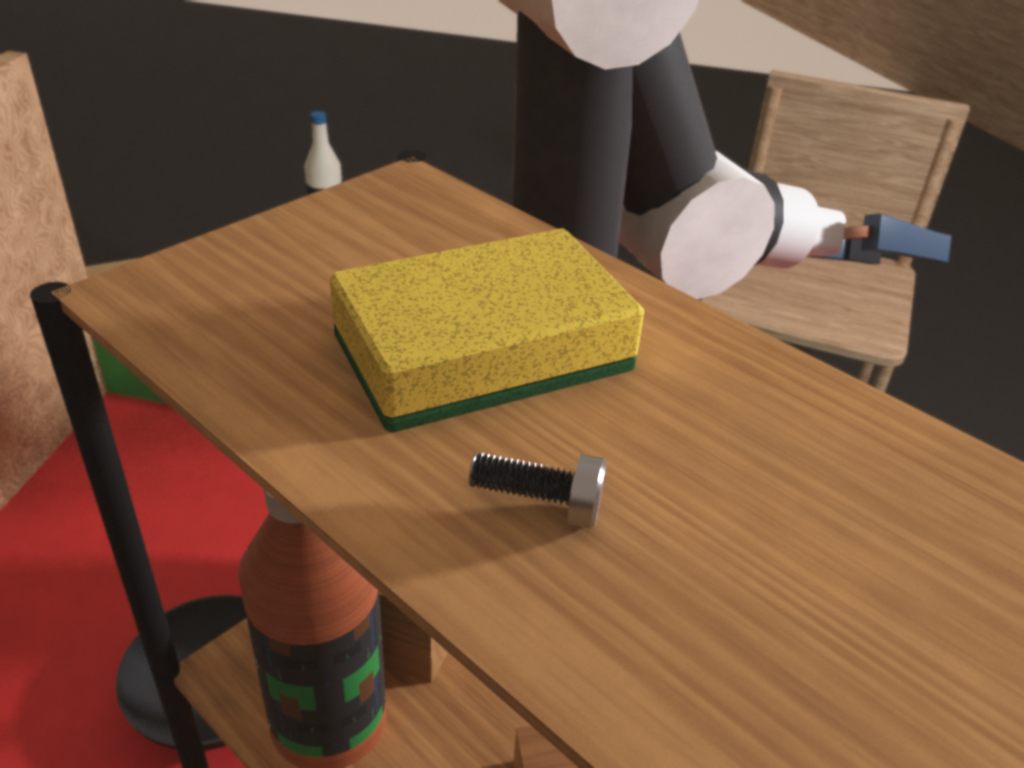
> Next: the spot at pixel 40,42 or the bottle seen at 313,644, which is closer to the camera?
Closer: the bottle seen at 313,644
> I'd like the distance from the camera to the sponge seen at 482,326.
Around 33.5 cm.
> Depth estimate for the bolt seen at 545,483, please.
29.6 cm from the camera.
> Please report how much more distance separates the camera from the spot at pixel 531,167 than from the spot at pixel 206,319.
19.9 cm.
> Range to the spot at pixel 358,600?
44.1 cm or so.
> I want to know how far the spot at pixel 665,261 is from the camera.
64.9 cm from the camera.
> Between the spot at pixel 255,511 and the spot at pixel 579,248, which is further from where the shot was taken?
The spot at pixel 255,511 is the farther one.
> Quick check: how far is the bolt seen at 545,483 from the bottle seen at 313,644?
Estimated: 20.0 cm.
